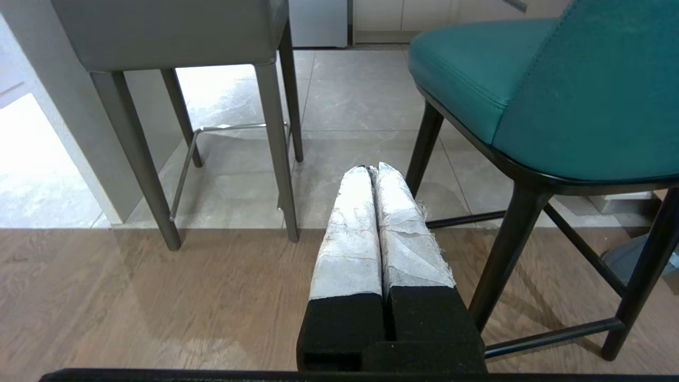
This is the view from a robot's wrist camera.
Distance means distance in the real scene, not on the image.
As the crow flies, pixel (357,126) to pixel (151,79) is 0.86 metres.
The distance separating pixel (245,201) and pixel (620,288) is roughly 1.04 metres.
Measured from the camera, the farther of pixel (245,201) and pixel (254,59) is pixel (245,201).
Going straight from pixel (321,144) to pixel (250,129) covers 0.35 metres.
